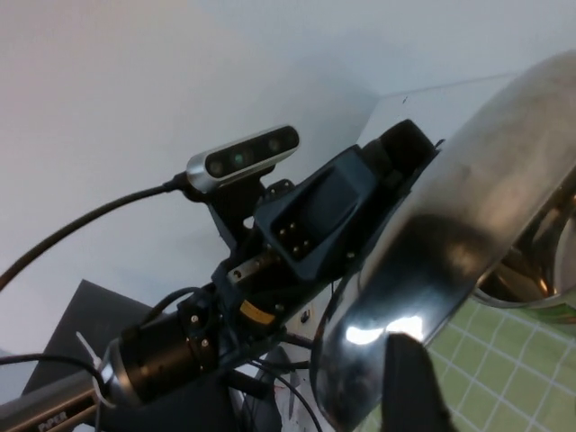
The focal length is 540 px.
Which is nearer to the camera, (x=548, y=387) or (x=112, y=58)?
(x=548, y=387)

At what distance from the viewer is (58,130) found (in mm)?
987

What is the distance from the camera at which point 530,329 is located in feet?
1.774

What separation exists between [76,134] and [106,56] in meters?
0.156

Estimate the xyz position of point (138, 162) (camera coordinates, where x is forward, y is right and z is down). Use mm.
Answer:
(1062, -287, -128)

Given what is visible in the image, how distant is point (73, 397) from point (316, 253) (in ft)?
0.812

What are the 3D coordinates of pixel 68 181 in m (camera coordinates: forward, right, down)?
(1.041, -0.411, -0.089)

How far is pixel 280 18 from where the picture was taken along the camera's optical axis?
99.9 centimetres

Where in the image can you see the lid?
(459, 217)

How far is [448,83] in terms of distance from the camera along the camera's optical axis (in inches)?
36.65

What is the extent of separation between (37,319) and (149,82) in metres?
0.550

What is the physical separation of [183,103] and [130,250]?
322mm

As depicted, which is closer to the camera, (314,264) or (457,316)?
(314,264)

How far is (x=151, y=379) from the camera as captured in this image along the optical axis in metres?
0.381

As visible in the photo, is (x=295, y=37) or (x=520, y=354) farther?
(x=295, y=37)

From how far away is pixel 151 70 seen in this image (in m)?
0.976

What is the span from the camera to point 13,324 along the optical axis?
1136mm

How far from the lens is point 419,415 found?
0.274 feet
